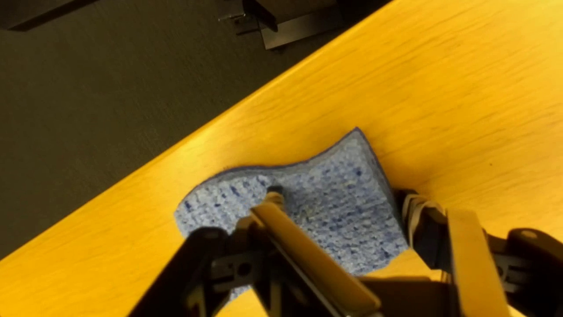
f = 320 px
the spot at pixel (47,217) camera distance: 1637 millimeters
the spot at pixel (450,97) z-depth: 152 millimeters
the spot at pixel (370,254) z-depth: 173 millimeters
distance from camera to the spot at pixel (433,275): 177 millimeters
